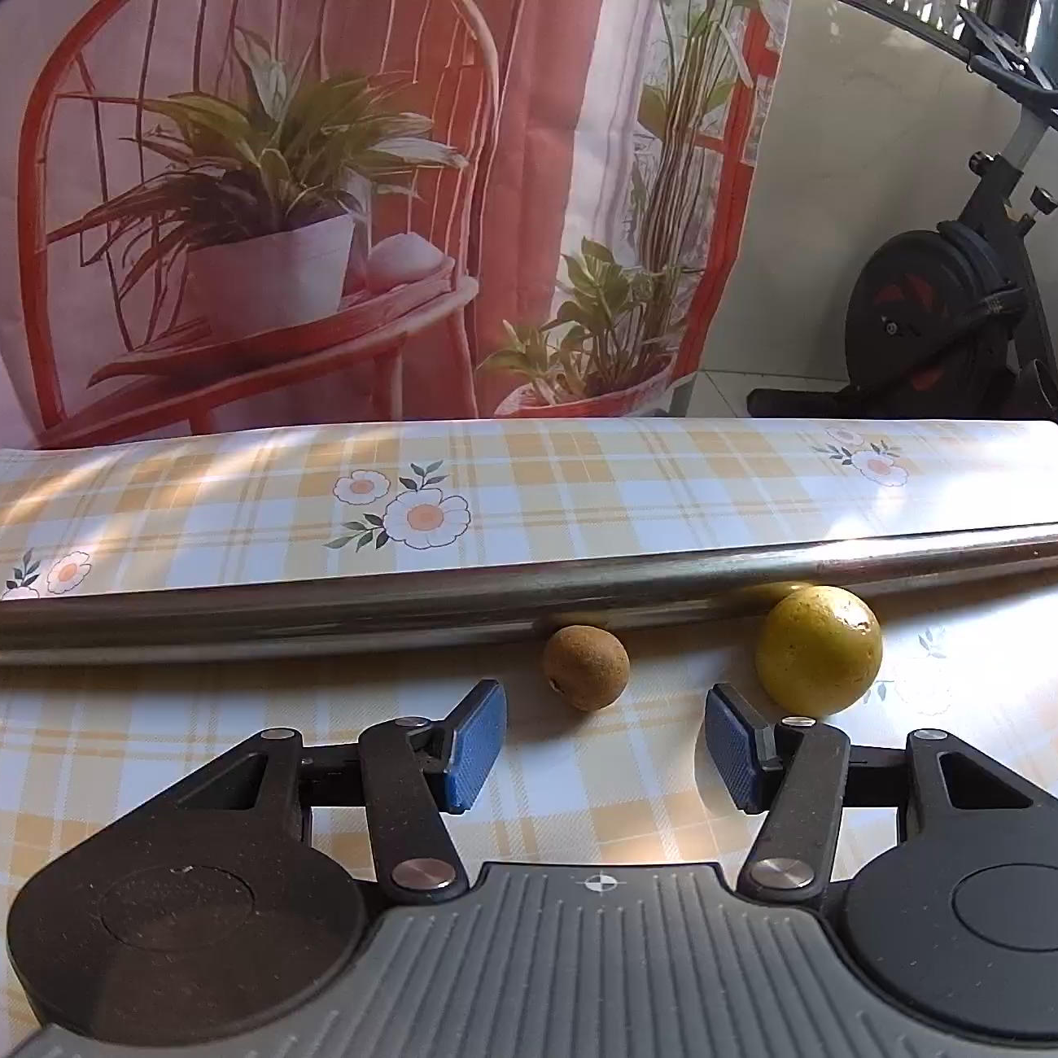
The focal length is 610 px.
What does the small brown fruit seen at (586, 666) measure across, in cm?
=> Around 3.0 centimetres.
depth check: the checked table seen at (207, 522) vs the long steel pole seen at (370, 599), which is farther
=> The checked table.
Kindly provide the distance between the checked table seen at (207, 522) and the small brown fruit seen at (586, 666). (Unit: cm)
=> Around 18.9 centimetres.
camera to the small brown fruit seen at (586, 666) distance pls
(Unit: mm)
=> Around 193 millimetres.
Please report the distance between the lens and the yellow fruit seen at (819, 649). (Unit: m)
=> Around 0.195 metres.
